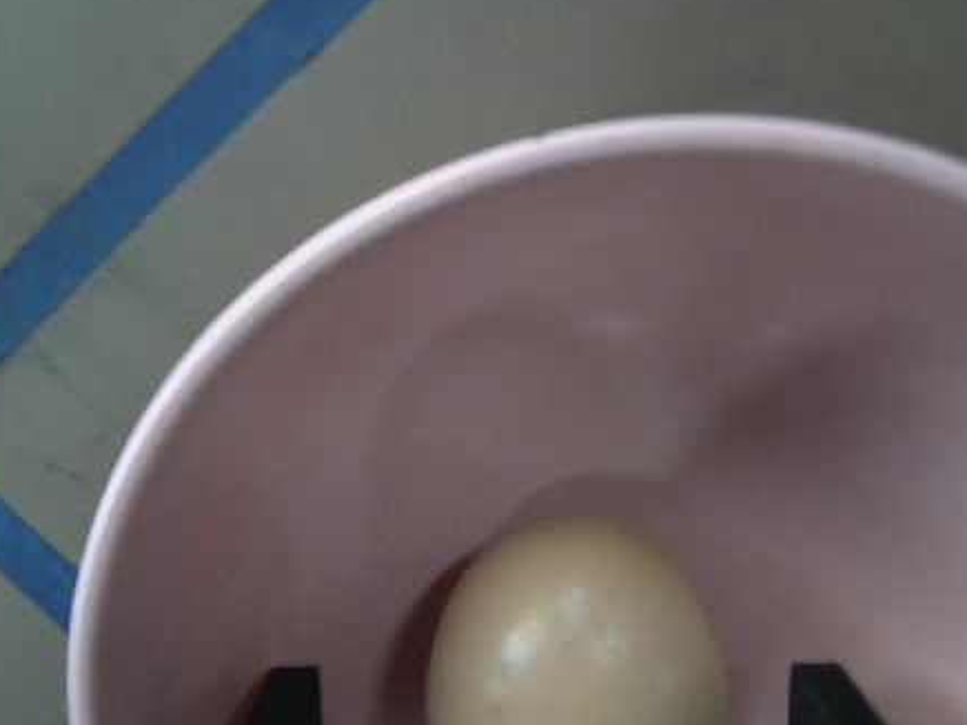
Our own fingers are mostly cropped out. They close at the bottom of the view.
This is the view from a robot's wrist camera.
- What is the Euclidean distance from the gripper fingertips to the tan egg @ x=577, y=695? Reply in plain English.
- The Euclidean distance from the gripper fingertips to the tan egg @ x=577, y=695 is 32mm.
